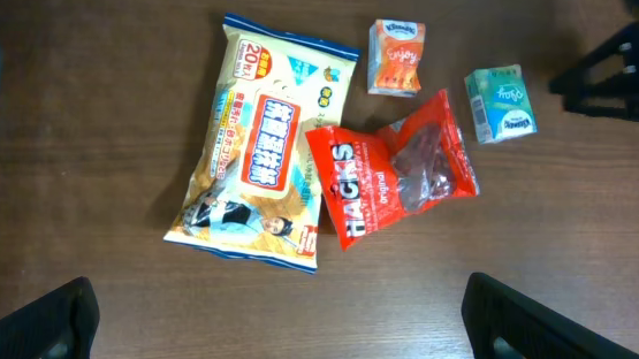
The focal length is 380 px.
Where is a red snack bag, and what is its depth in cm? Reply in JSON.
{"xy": [393, 170], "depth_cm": 34.7}
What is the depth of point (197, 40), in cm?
37.9
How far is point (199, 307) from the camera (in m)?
0.34
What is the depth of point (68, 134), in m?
0.35
